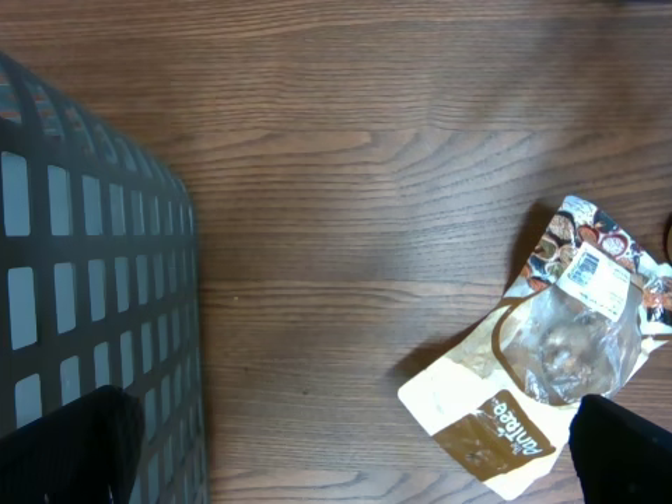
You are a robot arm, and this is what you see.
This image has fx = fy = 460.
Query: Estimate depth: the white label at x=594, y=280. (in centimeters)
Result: The depth is 32.0 cm.
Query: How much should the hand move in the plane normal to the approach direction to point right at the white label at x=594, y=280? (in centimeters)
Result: In the gripper's frame, pointing the fingers straight at the white label at x=594, y=280 calls for a shift of 17.2 cm to the right and 8.6 cm down.
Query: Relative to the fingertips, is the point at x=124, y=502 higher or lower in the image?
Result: In the image, the point at x=124, y=502 appears lower than the fingertips.
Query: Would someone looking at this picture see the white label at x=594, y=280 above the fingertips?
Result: Yes.
